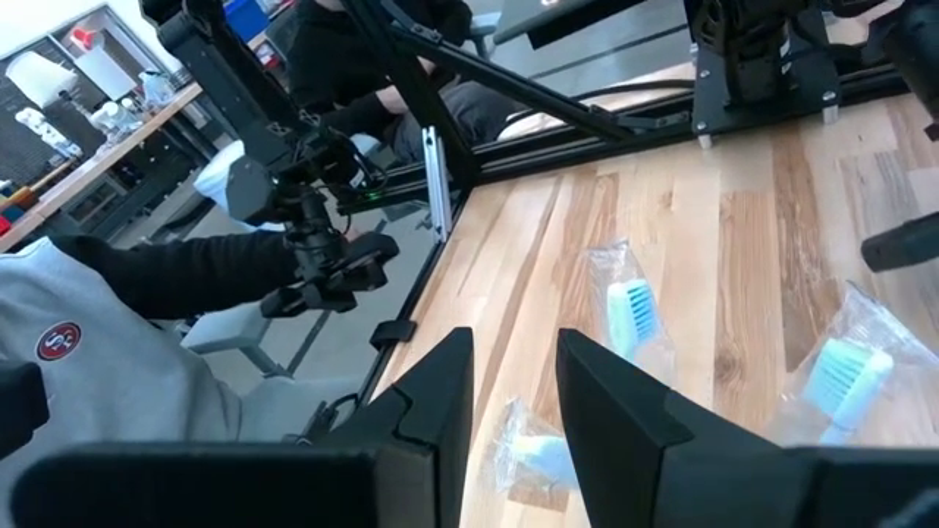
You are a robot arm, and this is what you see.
Should the jaws be shifted right to match up with the toothbrush at (853, 368)?
A. Yes
B. No
Answer: A
How far must you still advance to be level with the toothbrush at (853, 368)? I need it in centimeters.
Answer: 1.7 cm
